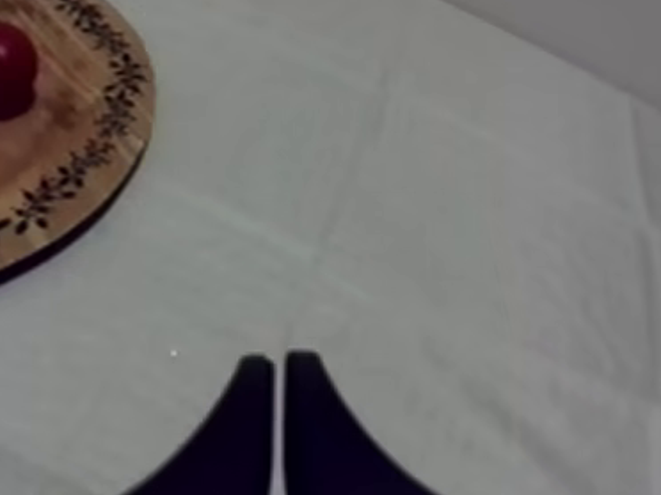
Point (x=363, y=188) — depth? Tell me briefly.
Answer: Close to 396 millimeters.
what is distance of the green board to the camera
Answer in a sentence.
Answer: I don't see the green board anywhere in the frame.
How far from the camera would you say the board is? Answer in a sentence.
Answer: It's 320 millimeters away.
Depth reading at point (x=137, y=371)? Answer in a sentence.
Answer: It's about 277 millimeters away.
